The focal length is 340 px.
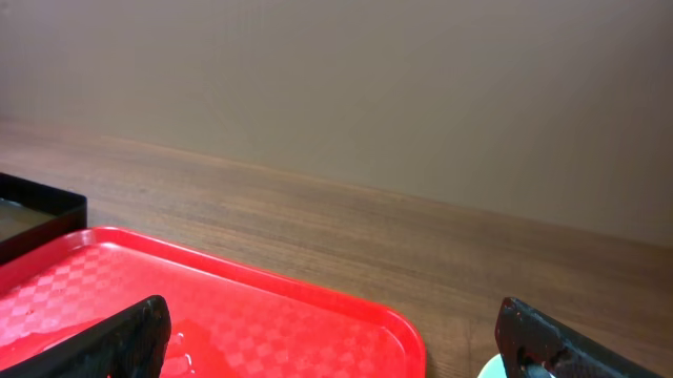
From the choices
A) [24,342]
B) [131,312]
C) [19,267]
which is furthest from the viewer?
[19,267]

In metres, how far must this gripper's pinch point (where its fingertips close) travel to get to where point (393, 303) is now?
0.297

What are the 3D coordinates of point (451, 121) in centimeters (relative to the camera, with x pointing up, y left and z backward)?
(11.0, -19.5, -56.1)

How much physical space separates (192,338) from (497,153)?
0.514 m

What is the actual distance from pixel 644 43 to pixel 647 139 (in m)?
0.139

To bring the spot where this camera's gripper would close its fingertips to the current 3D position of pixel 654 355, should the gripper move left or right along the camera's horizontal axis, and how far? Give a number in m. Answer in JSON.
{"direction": "right", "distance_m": 0.324}

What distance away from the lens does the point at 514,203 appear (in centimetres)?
58.9

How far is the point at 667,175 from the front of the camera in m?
0.518

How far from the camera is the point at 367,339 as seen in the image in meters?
0.320

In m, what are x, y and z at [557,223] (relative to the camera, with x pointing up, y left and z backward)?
(-0.061, -0.388, -0.585)

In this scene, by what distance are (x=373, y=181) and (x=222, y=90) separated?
1.085ft

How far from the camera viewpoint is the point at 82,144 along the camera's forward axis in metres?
0.683

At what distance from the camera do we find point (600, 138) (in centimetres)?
51.9

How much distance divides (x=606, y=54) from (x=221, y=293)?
59.6cm

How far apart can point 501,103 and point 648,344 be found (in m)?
0.353

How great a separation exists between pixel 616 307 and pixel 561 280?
0.060 metres

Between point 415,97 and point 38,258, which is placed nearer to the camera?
point 38,258

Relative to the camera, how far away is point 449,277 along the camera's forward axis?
42.1 cm

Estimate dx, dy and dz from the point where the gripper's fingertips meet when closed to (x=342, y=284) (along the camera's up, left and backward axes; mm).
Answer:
(-76, -10, -296)

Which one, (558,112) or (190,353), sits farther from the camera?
(558,112)

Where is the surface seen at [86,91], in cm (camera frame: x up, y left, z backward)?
(20.3, 52.2, -71.5)

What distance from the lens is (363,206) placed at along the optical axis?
57.2 cm

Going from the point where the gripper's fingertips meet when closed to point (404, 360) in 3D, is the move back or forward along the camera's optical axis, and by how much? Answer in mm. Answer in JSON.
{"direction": "forward", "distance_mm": 208}

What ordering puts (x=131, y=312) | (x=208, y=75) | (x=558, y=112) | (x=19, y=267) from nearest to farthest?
(x=131, y=312)
(x=19, y=267)
(x=558, y=112)
(x=208, y=75)

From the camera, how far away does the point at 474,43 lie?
509 mm

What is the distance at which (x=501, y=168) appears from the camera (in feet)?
1.878

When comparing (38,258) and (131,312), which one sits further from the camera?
(38,258)
